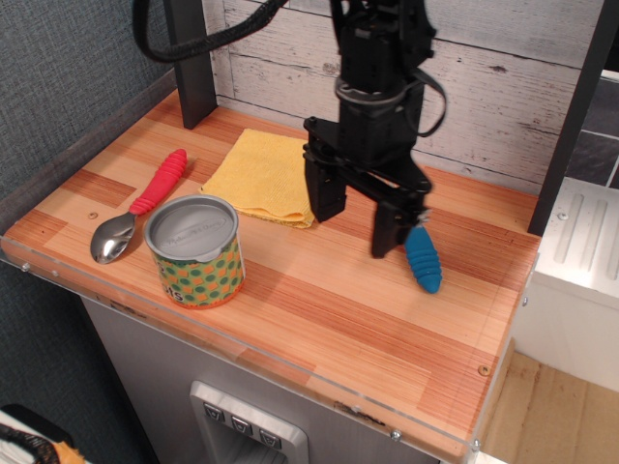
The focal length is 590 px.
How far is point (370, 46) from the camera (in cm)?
30.8
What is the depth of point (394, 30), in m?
0.306
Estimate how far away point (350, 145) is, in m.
0.353
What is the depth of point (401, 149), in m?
0.364
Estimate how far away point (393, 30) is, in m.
0.306
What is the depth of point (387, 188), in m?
0.363
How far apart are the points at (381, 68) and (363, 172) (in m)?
0.081
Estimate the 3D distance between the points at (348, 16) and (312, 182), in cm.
11.2
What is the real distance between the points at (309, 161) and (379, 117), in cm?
7.0
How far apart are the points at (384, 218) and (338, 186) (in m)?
0.064
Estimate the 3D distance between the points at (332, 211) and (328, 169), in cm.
3.8
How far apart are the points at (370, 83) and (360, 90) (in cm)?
0.8
